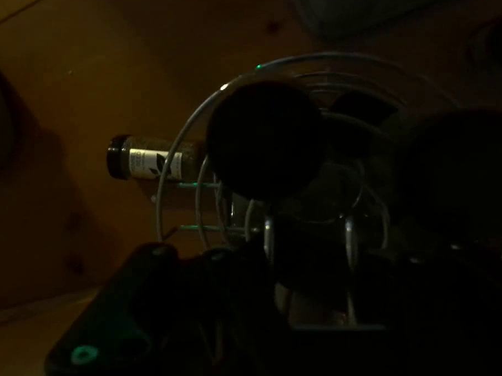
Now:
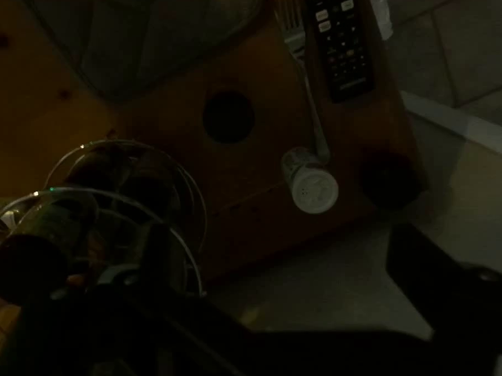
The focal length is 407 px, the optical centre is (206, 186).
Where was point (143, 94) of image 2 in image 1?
[372, 34]
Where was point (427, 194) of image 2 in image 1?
out of view
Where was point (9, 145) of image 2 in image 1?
[191, 83]
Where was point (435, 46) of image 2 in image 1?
out of view
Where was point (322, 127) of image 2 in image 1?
out of view
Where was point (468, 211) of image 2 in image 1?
out of view
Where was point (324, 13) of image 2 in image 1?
out of view
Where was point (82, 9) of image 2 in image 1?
out of view
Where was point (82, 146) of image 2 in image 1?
hidden
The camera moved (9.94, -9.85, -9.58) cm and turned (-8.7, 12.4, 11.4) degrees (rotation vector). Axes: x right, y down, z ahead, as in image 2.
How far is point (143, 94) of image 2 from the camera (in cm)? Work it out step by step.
Same point in image 1: (372, 34)
Lens distortion: small
Corrected for the turn = (372, 34) rotated by (8.7, -12.4, -11.4) degrees = (246, -53)
Shift in y = -53 - 94 = -147 px
Pixels from centre = -53 - 186 = -239 px
Depth = (focal length * move down - pixels from centre * move ahead) / shift = (407 * (-9.85) - (-239) * (-9.58)) / (-147) = (-4008.95 - 2289.62) / (-147) = -6298.57 / (-147) = 42.8 cm
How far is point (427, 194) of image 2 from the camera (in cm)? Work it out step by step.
Same point in image 1: out of view, so can't triangulate
Depth ~ 48.8 cm
